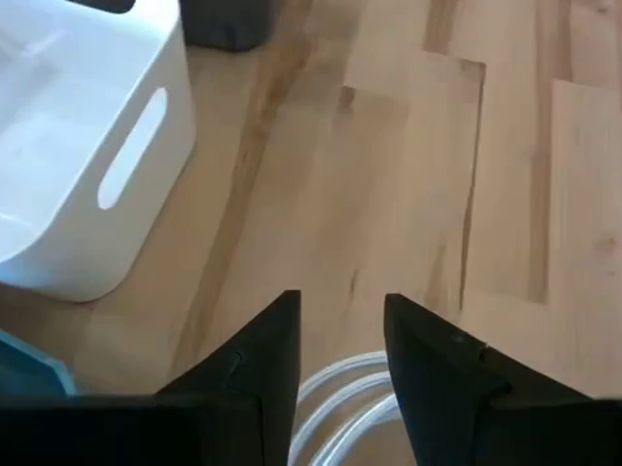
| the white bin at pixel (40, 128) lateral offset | 16.4 cm left |
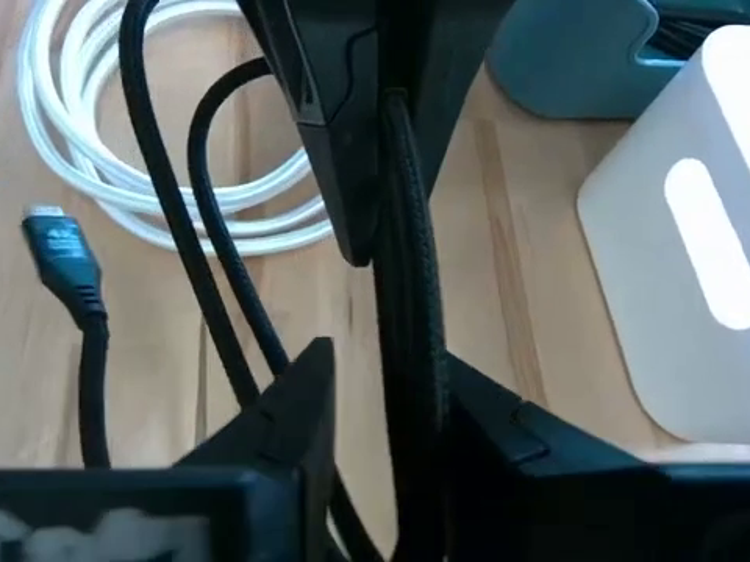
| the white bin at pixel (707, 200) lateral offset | 11.1 cm right |
